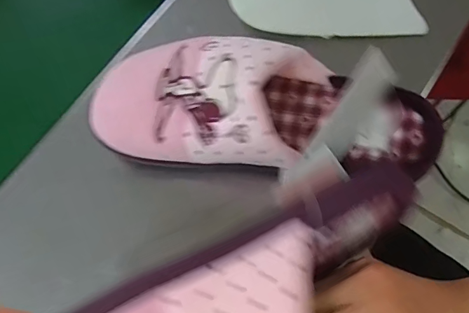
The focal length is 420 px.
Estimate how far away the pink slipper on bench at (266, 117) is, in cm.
28.8
